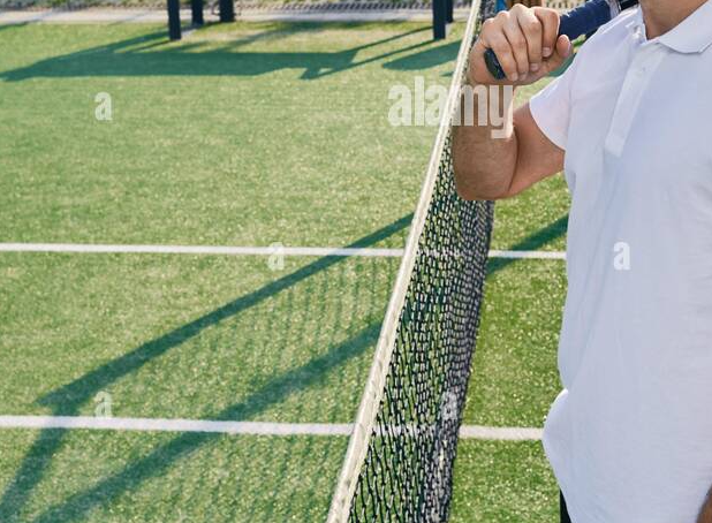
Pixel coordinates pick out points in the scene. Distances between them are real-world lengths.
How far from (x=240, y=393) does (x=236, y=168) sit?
3050 millimetres

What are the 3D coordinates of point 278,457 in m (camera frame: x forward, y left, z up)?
(5.44, 0.30, -0.76)

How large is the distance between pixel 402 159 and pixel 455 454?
3676 millimetres

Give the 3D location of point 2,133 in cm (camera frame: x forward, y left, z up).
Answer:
(969, 244, 90)

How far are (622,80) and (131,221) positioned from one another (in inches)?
216

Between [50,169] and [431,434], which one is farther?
[50,169]

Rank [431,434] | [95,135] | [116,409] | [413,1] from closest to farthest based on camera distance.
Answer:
[431,434] < [116,409] < [95,135] < [413,1]

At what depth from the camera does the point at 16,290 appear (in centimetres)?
705

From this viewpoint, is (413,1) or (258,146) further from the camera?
(413,1)

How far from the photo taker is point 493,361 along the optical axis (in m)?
6.09

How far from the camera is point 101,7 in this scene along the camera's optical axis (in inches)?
544

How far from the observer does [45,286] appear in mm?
7084

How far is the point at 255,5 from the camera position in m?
13.8

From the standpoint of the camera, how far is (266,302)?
676 centimetres

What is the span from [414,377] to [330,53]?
751 cm

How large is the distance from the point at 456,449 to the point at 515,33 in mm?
2936

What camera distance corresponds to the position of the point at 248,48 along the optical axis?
467 inches

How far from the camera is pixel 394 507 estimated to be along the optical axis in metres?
4.05

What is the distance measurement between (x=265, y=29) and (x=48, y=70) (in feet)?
7.05

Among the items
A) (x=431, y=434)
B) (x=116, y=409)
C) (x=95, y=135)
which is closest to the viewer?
(x=431, y=434)

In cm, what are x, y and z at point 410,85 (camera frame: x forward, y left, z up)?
(1044, -42, 134)

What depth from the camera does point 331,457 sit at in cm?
542

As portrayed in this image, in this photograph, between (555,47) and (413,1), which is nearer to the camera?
(555,47)
